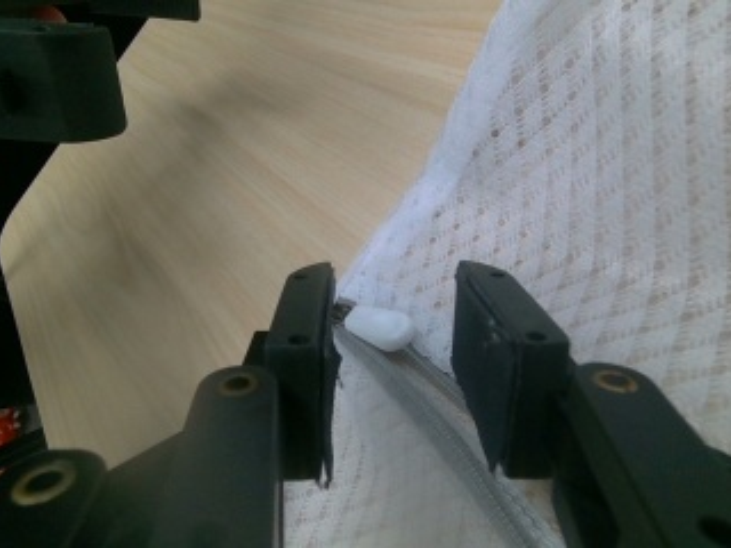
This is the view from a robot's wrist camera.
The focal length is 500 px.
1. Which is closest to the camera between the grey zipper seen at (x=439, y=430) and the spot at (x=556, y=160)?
grey zipper seen at (x=439, y=430)
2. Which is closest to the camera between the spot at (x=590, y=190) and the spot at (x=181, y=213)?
spot at (x=590, y=190)
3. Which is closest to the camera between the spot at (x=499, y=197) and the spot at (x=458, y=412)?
spot at (x=458, y=412)
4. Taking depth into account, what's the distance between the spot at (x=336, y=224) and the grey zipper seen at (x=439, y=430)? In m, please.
0.079
